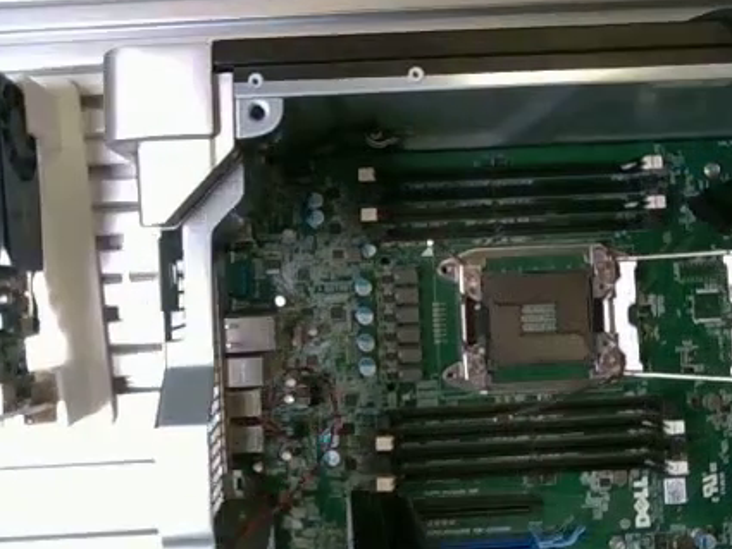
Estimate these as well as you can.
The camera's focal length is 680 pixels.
dist pixel column 629, row 477 to the motherboard at column 538, row 405 (cm) = 6.2
dist pixel column 386, row 231 to pixel column 30, row 73 (cm) = 22.3
dist pixel column 545, row 133 to pixel column 55, row 506 (cm) = 33.2
dist pixel column 694, row 431 to pixel column 595, row 138 (cm) = 16.5
depth reading for pixel column 55, row 506 (cm) = 36.9
the motherboard at column 538, row 405 distance from lens (cm) = 36.5
camera-to-pixel column 694, row 431 distance (cm) = 37.0
